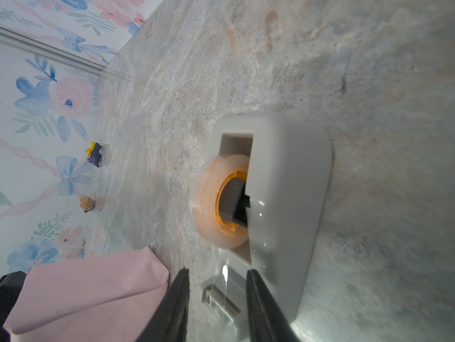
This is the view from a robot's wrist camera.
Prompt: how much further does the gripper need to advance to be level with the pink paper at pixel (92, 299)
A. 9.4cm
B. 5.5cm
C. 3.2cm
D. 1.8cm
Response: B

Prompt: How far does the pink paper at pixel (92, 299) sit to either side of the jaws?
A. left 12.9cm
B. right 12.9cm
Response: A

